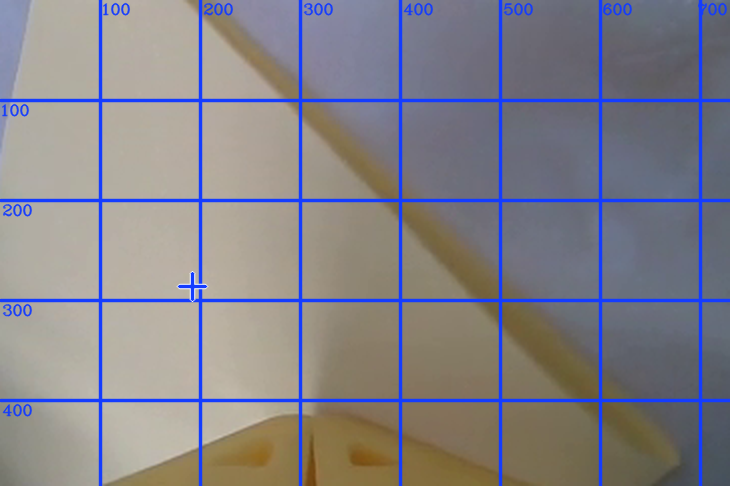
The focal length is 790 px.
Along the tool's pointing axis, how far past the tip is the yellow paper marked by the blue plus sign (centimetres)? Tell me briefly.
About 1.7 cm, forward only.

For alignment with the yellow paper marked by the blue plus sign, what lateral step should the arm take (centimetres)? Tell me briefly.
Around 1.6 cm left.

